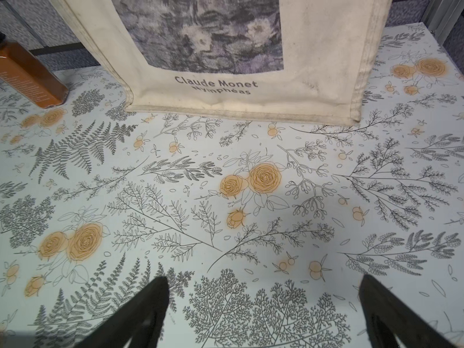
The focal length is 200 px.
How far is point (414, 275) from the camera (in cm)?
17.0
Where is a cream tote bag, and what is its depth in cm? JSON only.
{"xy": [251, 59], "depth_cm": 20.8}
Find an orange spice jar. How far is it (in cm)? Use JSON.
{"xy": [38, 91], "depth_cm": 32.2}
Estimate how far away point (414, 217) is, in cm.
19.2
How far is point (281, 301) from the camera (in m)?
0.172
